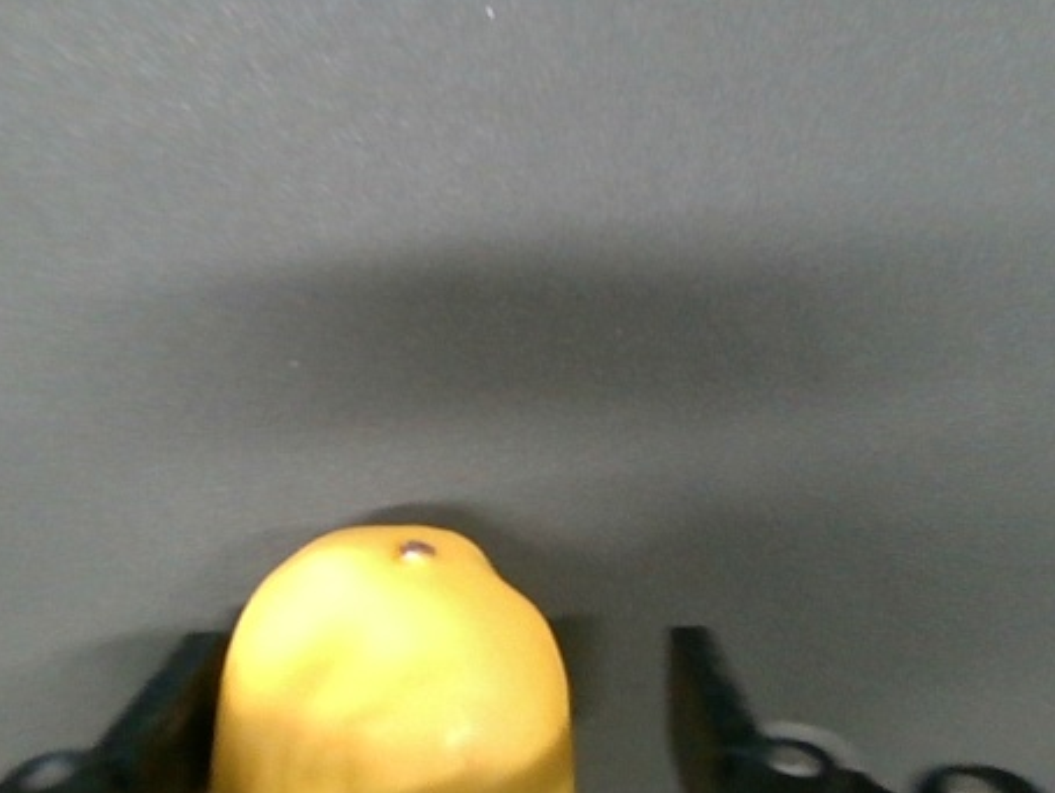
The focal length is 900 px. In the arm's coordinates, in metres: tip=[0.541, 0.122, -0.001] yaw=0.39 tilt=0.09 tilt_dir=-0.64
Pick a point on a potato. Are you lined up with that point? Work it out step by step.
Potato: at (400, 724)
Spot straight below the gripper: (452, 701)
Error right in the image ≈ -0.006 m
Error up in the image ≈ 0.020 m, ignoring height (the point only appears below the landing spot because of the viewpoint)
Image right, in the arm's axes = (cos(yaw), sin(yaw)) = (cos(0.39), sin(0.39)) = (0.925, 0.380)
Image up, in the arm's axes = (-sin(yaw), cos(yaw)) = (-0.380, 0.925)
Move = error right × image right + error up × image up = -0.006 × (0.925, 0.380) + 0.020 × (-0.380, 0.925) = (-0.013, 0.016) m
Goal = tip + move = (0.541, 0.122) + (-0.013, 0.016) = (0.528, 0.138) m
Distance to move = √((-0.013)² + 0.016²) = 0.021 m
Lined up (within 0.02 m)? 0.021 ≥ 0.02, so no
